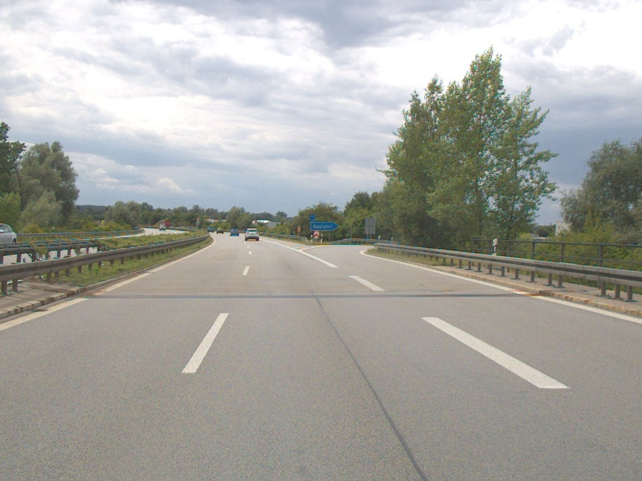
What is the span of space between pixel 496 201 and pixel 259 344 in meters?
30.9

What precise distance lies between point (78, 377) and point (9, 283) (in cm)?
827

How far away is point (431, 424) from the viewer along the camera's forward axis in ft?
19.8

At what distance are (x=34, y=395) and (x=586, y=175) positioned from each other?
2913 inches

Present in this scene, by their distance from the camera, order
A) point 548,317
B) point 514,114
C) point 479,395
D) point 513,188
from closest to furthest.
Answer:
point 479,395
point 548,317
point 513,188
point 514,114

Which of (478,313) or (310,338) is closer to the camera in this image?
(310,338)

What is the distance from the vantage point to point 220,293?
18913 mm

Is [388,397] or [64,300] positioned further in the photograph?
[64,300]

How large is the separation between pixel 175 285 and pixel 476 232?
21.5 m

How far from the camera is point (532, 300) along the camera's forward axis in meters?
16.6

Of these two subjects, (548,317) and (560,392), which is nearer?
(560,392)

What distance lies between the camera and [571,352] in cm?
948

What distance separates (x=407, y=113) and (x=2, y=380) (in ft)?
149

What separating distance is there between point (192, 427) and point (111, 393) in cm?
150

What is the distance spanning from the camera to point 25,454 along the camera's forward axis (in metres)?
5.16

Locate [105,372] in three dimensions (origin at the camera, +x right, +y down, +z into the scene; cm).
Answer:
(-242, 141, 818)

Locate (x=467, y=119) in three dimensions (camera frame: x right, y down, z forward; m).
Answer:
(7.56, -5.97, 38.01)

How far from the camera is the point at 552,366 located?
8.52m

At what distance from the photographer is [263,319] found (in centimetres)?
1333

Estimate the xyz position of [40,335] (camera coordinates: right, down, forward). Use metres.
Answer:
(-4.26, 1.38, 11.04)

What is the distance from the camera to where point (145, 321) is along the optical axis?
42.2ft

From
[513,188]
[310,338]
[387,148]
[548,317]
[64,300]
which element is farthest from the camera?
[387,148]

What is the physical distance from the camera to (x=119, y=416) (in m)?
6.17
